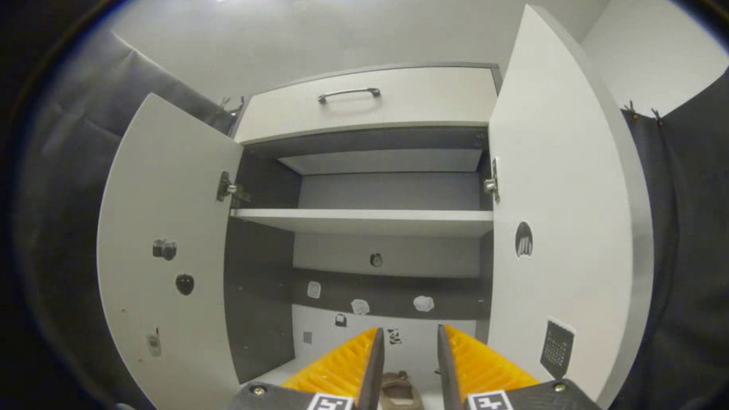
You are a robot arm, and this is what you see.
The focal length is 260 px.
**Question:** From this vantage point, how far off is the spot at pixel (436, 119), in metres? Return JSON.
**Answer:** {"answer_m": 0.36}

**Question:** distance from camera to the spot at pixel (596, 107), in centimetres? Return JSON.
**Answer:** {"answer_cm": 8}

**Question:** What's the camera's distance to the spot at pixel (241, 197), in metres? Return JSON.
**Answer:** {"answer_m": 0.48}

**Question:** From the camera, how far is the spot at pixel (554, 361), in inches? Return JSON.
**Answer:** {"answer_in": 4}

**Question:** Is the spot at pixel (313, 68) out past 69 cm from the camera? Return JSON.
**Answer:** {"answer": true}

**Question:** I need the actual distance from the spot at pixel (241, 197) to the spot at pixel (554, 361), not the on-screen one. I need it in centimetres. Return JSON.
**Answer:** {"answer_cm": 54}

